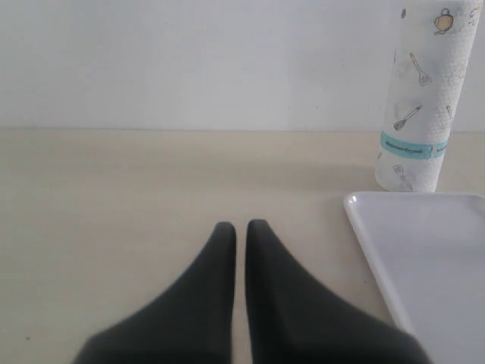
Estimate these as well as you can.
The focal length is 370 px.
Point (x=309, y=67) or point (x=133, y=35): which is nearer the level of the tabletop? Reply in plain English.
Of point (x=309, y=67) and point (x=133, y=35), point (x=309, y=67) is lower.
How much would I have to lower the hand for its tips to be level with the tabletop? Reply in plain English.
The tool tip's height over the tabletop is 19.2 centimetres.
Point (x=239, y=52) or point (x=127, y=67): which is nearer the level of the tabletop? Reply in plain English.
The one that's lower is point (x=127, y=67).
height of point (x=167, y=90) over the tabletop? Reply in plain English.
Point (x=167, y=90) is 7.8 centimetres above the tabletop.
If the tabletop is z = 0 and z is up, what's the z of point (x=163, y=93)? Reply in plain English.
Relative to the tabletop, the height of point (x=163, y=93) is 7.1 centimetres.
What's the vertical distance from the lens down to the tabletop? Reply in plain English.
The lens's height over the tabletop is 27.7 centimetres.
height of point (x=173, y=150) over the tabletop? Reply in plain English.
Measured up from the tabletop, point (x=173, y=150) is at 0.0 centimetres.
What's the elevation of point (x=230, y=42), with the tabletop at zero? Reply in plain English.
Relative to the tabletop, the height of point (x=230, y=42) is 16.0 centimetres.
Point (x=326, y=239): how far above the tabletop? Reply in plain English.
Point (x=326, y=239) is 0.0 centimetres above the tabletop.
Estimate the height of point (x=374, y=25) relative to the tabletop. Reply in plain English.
Point (x=374, y=25) is 18.7 centimetres above the tabletop.
